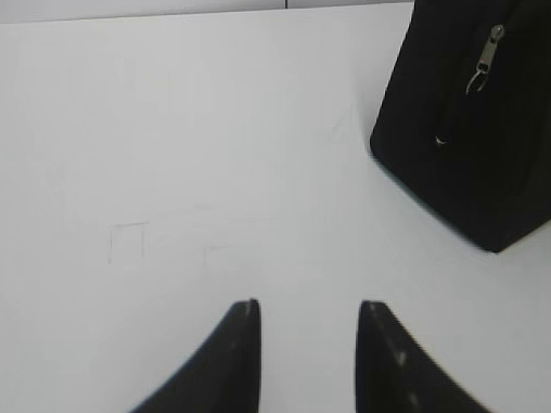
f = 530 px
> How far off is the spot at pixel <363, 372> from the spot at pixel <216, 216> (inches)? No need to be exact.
14
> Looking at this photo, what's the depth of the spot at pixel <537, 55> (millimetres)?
303
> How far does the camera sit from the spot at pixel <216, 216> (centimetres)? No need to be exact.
47
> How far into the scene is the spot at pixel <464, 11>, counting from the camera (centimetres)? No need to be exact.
32
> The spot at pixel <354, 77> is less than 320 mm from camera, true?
no
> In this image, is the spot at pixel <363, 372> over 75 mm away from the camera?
yes
